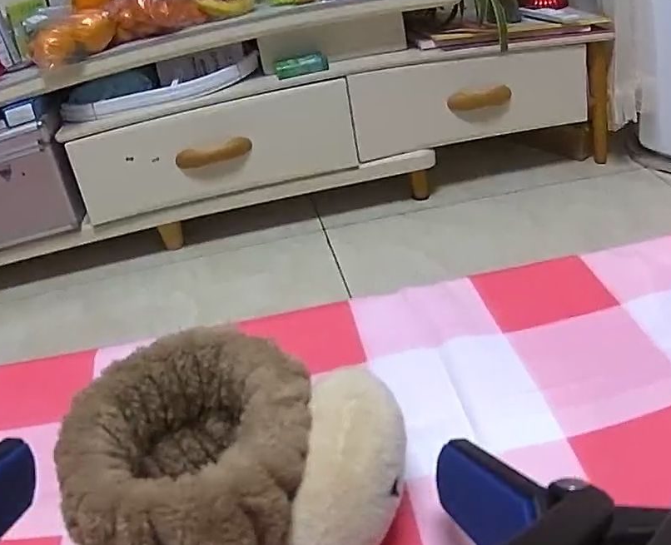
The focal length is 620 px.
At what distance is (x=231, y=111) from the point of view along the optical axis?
3.338 ft

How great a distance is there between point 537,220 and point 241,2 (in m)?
0.639

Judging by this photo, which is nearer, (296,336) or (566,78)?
(296,336)

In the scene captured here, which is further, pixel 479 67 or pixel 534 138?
pixel 534 138

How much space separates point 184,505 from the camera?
0.370 ft

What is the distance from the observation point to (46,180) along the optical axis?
0.994 meters

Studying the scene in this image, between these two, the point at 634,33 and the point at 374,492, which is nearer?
the point at 374,492

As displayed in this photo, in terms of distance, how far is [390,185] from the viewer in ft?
4.073

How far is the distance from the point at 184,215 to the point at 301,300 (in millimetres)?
292

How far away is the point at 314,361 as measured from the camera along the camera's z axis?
0.212 m

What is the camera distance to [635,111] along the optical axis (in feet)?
3.702

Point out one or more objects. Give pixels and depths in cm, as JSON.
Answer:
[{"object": "worktop", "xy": [659, 366], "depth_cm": 18.7}, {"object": "brown plush toy", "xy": [218, 466], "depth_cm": 12.0}]

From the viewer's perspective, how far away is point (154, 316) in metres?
0.970

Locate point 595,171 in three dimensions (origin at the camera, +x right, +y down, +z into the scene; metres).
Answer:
(0.544, -0.209, 1.195)

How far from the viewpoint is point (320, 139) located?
1073mm

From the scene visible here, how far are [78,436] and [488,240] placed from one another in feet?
3.170

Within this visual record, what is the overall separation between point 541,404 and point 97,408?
0.422 feet

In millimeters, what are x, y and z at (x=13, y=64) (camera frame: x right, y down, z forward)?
(-584, -398, 995)
